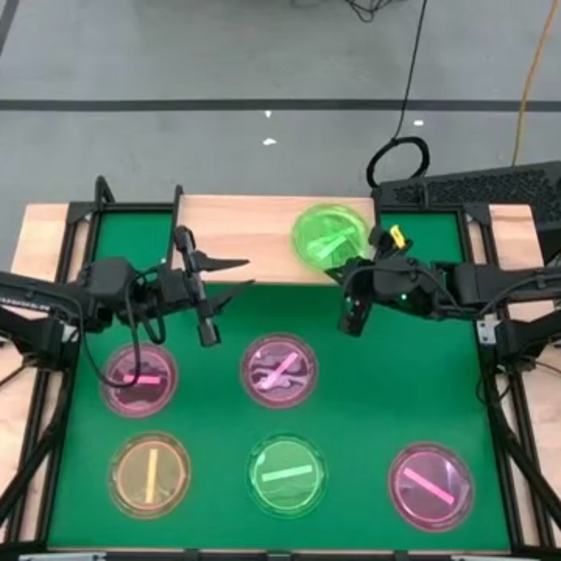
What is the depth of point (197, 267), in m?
0.73
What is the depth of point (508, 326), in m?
0.91
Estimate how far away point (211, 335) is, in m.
0.70
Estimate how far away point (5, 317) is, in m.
0.84
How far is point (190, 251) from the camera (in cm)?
74.3
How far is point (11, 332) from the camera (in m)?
0.84
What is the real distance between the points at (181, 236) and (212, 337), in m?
0.15
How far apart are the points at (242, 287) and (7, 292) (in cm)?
33.1
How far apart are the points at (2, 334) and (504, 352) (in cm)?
88.6
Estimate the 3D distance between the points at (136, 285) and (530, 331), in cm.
67.5
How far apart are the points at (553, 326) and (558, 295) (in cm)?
18.3
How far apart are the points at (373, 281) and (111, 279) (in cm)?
38.0
